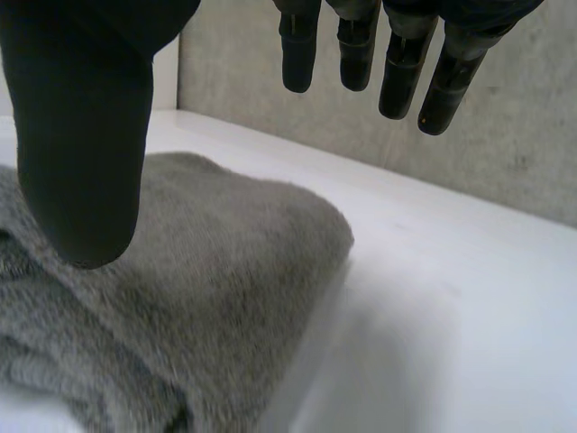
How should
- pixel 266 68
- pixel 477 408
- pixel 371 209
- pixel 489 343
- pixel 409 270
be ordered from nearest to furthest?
1. pixel 477 408
2. pixel 489 343
3. pixel 409 270
4. pixel 371 209
5. pixel 266 68

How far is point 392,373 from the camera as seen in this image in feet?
0.753

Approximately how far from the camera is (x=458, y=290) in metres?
0.322

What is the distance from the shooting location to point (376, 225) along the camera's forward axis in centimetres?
43.2

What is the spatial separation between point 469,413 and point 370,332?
0.075 metres

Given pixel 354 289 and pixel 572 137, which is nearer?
pixel 354 289

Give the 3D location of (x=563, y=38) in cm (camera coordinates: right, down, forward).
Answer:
(37.7, -23.8, 47.9)

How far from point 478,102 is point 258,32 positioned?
460mm

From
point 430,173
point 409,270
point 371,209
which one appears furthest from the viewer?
point 430,173

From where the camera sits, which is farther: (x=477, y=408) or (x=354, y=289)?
(x=354, y=289)

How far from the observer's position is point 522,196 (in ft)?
1.805

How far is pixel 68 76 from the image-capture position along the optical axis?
6.7 centimetres

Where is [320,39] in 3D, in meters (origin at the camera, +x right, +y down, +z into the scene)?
(0.067, -0.333, 0.675)

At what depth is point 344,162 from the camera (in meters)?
0.676

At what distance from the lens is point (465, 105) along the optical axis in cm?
56.5

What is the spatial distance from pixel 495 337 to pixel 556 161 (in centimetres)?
38.1

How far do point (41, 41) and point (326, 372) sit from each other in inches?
8.56

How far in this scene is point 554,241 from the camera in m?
0.465

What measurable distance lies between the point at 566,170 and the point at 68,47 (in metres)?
0.634

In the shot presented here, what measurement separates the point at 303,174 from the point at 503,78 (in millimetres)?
333

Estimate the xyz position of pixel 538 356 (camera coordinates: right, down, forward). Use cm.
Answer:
(18.7, 10.6, 26.0)

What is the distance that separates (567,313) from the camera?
1.029 ft

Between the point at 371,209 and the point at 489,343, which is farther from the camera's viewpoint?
the point at 371,209
